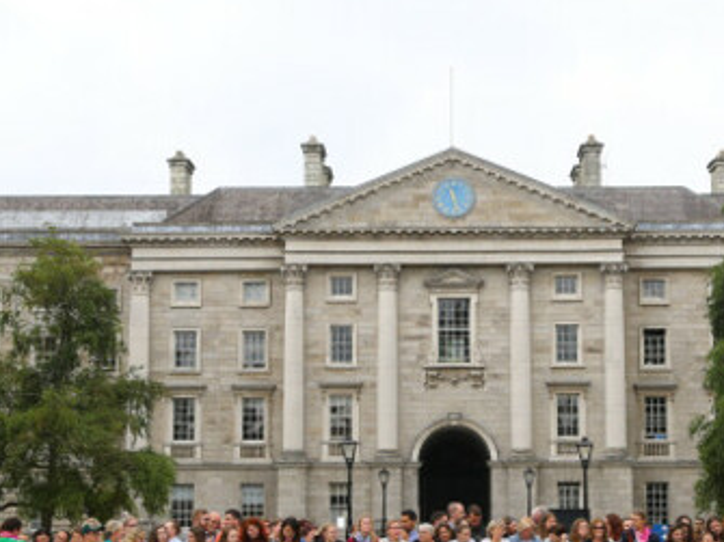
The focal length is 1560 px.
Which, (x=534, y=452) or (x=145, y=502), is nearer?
(x=145, y=502)

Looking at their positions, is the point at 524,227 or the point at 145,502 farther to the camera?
the point at 524,227

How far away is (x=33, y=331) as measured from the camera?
4722 centimetres

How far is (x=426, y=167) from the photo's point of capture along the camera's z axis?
62.2 meters

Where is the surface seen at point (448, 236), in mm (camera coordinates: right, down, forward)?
(3436, -1373, 61792)

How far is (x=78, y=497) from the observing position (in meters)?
45.3

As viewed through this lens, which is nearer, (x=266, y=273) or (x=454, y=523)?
(x=454, y=523)

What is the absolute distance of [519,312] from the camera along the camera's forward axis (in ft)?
201

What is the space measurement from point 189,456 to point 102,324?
1572 centimetres

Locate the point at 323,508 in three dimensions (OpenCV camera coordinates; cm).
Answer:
(-150, 921, 6045)

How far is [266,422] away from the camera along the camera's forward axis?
204 feet

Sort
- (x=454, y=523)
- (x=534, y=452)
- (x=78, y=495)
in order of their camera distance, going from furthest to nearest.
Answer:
(x=534, y=452) > (x=78, y=495) > (x=454, y=523)

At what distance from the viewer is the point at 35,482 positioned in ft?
157

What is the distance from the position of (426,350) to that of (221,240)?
938 centimetres

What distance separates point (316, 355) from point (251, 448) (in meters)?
4.49

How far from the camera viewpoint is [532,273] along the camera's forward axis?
203 ft

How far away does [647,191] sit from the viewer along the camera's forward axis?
68245 mm

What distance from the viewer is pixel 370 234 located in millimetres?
62013

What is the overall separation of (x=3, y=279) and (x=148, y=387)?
1734cm

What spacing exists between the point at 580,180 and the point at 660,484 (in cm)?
1524

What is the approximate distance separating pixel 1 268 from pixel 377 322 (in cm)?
1543

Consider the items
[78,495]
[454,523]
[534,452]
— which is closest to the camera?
[454,523]

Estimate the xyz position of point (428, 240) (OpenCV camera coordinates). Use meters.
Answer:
(2.67, -1.20, 61.95)
